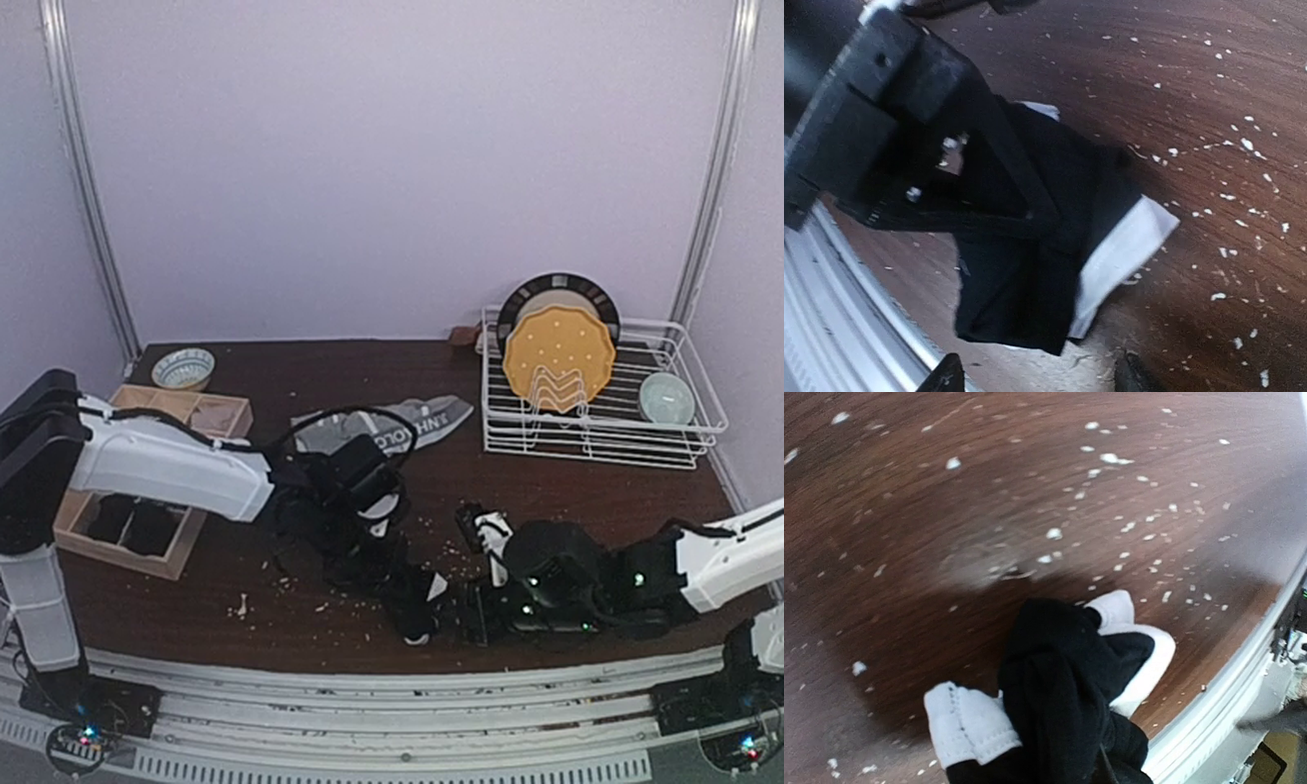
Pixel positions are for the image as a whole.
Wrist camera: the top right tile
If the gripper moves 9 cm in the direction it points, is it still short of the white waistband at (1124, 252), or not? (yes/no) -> no
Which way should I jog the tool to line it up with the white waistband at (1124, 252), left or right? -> right
